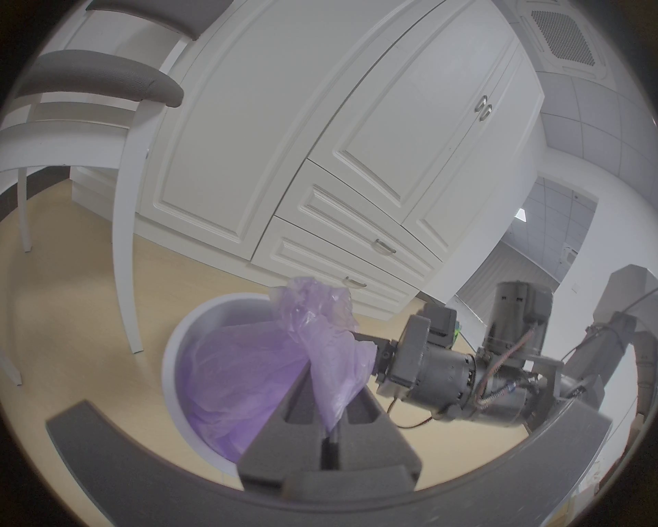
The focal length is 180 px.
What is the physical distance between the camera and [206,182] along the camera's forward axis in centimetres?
39.5

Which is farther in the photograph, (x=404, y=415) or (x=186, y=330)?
(x=404, y=415)

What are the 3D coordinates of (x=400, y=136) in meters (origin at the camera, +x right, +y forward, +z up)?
(0.215, 0.438, 0.381)

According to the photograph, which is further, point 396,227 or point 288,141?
point 396,227

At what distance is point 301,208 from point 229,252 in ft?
0.886

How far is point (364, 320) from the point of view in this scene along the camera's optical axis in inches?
33.17

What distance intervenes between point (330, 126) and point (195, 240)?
51.7 cm

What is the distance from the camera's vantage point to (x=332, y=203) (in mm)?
517

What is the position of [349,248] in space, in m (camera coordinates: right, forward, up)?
(0.073, 0.620, 0.053)

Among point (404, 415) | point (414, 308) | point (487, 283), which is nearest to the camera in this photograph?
point (404, 415)

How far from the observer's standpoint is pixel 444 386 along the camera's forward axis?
0.324 feet

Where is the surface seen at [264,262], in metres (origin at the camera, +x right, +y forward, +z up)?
(-0.214, 0.575, 0.004)

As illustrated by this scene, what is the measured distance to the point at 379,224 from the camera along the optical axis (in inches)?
23.30

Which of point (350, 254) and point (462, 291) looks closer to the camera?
point (350, 254)

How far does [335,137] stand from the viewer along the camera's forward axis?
1.351ft

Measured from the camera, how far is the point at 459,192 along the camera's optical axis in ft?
1.940

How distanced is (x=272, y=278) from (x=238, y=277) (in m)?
0.122

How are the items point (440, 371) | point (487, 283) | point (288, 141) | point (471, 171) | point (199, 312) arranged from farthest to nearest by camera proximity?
point (487, 283), point (471, 171), point (288, 141), point (199, 312), point (440, 371)

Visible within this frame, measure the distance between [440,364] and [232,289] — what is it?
58.2cm

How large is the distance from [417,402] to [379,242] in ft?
1.836

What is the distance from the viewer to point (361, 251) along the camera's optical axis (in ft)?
2.096

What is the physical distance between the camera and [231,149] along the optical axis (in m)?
0.368

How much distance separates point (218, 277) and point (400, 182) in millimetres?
674
